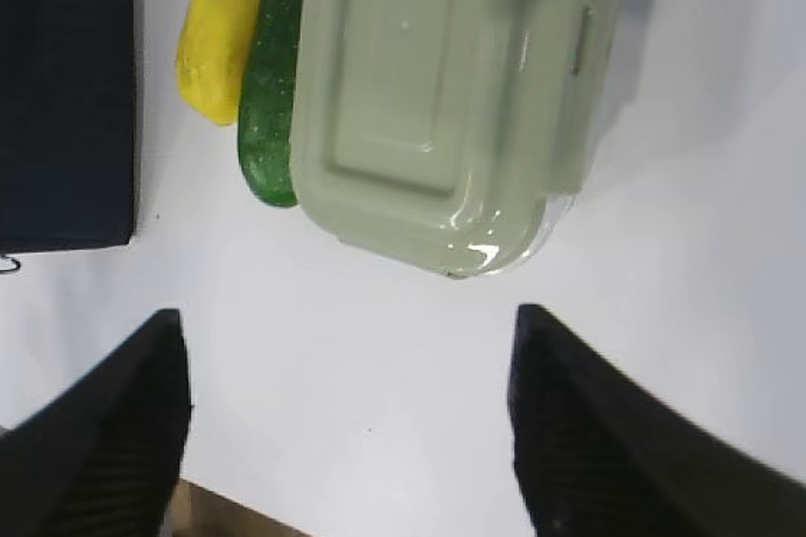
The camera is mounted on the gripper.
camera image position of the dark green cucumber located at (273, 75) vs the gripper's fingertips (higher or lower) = higher
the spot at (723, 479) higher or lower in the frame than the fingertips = lower
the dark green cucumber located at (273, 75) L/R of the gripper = left
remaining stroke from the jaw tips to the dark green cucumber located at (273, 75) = 18.5 centimetres
